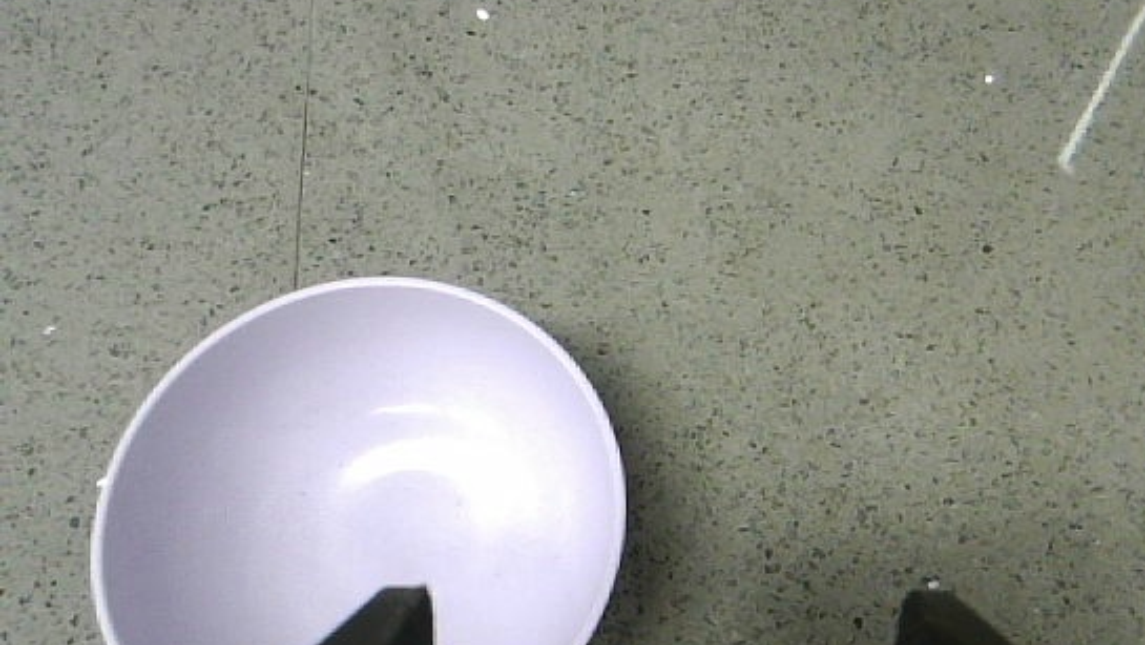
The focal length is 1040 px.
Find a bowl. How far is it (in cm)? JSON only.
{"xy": [375, 433], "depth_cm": 31.3}
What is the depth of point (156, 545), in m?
0.281
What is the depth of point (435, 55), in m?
0.390
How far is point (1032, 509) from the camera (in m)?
0.326
